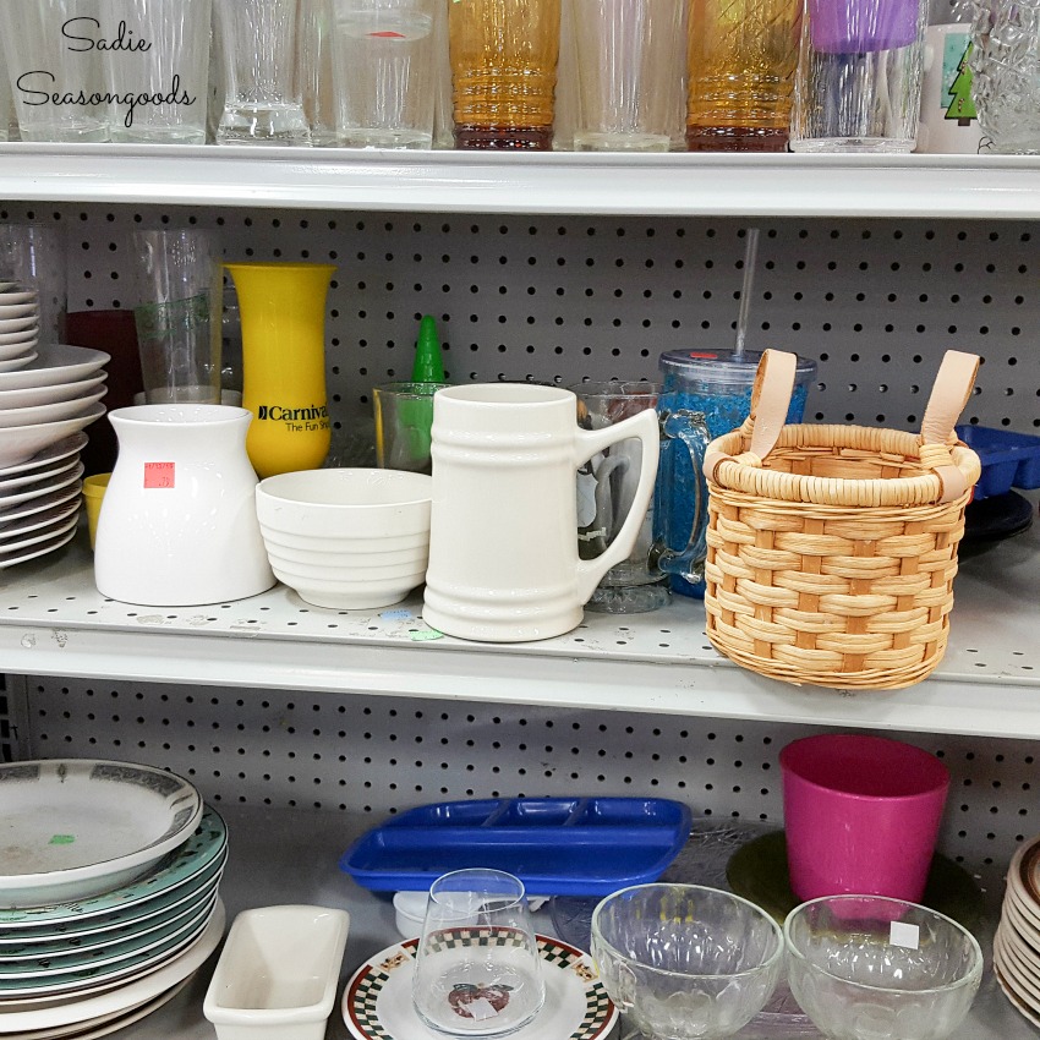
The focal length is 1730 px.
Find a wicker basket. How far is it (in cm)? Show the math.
Position in the image: (837, 538)
Endpoints: (795, 683), (947, 352)
Apparent size = √((947 − 795)² + (683 − 352)²) = 364 px
Real size ≈ 20.6 cm
Depth = focal length × real size / apparent size = 1730 × 20.6 / 364 = 97.9 cm
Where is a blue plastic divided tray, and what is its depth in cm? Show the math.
Position in the image: (525, 842)
Endpoints: (341, 857), (689, 832)
Apparent size = √((689 − 341)² + (857 − 832)²) = 349 px
Real size ≈ 25.5 cm
Depth = focal length × real size / apparent size = 1730 × 25.5 / 349 = 126.4 cm
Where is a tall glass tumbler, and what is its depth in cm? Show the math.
Position in the image: (179, 315)
Endpoints: (173, 228), (182, 400)
Apparent size = √((182 − 173)² + (400 − 228)²) = 172 px
Real size ≈ 12.0 cm
Depth = focal length × real size / apparent size = 1730 × 12.0 / 172 = 120.7 cm
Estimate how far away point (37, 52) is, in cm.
106.7
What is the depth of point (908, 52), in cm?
102.9
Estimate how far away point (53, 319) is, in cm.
123.4
